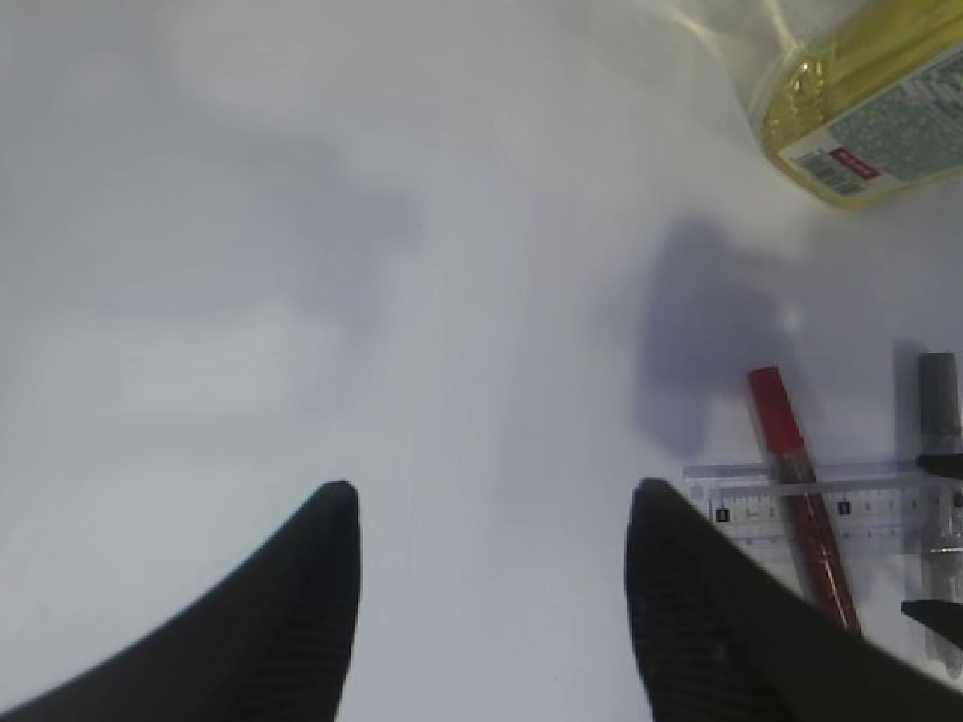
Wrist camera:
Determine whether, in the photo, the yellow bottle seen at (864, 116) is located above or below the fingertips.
Above
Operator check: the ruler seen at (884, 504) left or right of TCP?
Right
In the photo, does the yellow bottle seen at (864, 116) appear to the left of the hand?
Nope
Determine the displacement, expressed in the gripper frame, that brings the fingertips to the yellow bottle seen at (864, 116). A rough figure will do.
Right by 5 inches, up by 2 inches, forward by 6 inches
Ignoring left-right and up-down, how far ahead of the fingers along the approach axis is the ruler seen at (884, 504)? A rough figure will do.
6 inches
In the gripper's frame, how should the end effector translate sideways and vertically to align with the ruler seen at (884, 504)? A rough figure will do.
Right by 6 inches, down by 4 inches
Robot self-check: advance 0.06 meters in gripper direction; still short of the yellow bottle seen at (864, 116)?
Yep
